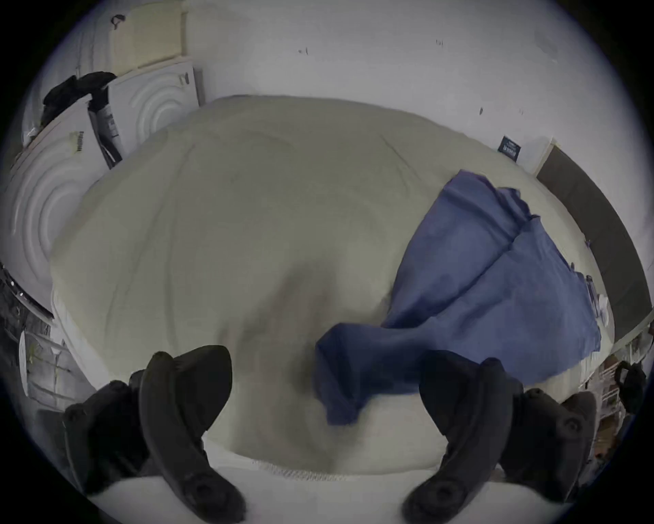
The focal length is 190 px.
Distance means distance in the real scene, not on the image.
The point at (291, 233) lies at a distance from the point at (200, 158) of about 27.5cm.
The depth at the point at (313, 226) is 19.5cm.
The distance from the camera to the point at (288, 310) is 14.8cm.
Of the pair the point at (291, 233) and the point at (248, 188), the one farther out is the point at (248, 188).
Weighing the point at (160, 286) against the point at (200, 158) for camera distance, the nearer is the point at (160, 286).
